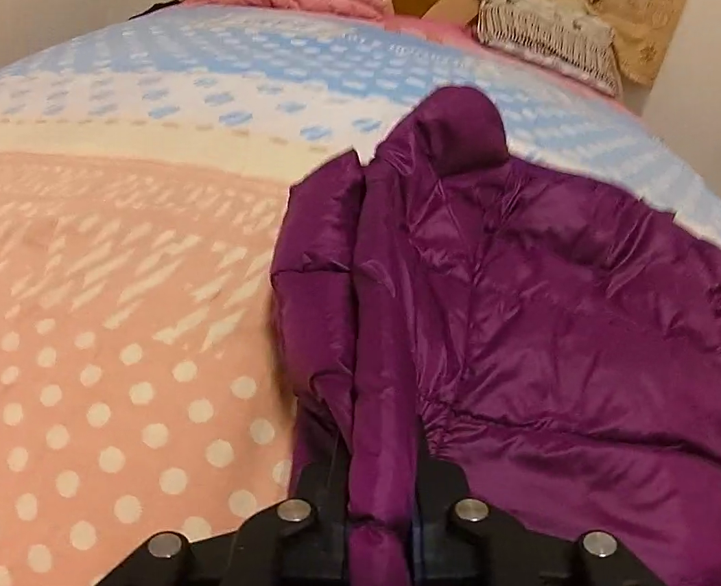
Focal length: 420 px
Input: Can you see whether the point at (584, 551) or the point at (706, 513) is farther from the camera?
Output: the point at (706, 513)
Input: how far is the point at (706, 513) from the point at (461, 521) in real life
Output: 14.1 cm
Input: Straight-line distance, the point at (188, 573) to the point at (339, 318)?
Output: 8.5 cm
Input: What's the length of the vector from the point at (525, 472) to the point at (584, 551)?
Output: 7.9 cm
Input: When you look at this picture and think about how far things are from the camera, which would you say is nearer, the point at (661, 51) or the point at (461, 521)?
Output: the point at (461, 521)
